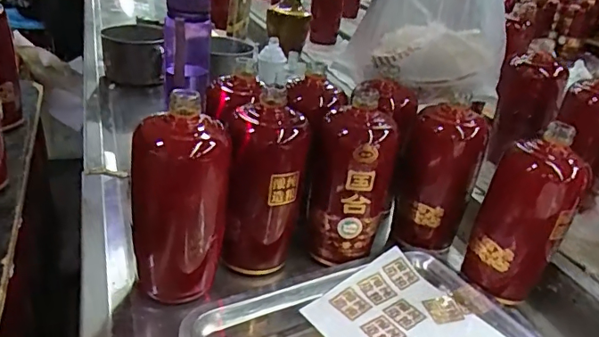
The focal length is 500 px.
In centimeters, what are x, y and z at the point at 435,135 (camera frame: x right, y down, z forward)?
(14.8, -3.6, 54.8)

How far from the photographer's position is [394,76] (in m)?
0.604

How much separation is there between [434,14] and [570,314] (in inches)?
13.74

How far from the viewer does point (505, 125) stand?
729 millimetres

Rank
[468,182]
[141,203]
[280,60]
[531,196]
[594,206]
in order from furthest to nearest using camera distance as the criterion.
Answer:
[280,60] > [594,206] > [468,182] > [531,196] > [141,203]

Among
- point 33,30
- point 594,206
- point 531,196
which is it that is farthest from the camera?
point 33,30

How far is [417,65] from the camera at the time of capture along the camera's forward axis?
59.2 centimetres

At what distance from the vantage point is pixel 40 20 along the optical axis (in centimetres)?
199.6

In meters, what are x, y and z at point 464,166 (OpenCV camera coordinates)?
(0.181, -0.002, 0.550)

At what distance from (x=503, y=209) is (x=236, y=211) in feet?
0.898

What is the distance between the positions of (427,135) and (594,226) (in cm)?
27.5

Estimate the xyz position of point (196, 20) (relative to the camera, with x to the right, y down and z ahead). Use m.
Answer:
(-0.152, -0.219, 0.739)

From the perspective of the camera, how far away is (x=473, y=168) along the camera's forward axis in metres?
0.546

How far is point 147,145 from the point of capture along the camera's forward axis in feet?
1.351

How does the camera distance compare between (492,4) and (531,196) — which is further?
(492,4)

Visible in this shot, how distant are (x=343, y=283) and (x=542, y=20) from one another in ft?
4.237

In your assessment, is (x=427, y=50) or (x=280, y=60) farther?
(x=280, y=60)

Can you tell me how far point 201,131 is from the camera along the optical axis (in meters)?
0.413

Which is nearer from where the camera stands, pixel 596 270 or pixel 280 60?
pixel 596 270

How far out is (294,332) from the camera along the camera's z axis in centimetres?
45.2

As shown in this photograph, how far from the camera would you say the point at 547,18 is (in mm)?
1473

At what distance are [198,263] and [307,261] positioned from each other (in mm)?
135

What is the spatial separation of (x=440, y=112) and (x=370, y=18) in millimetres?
155
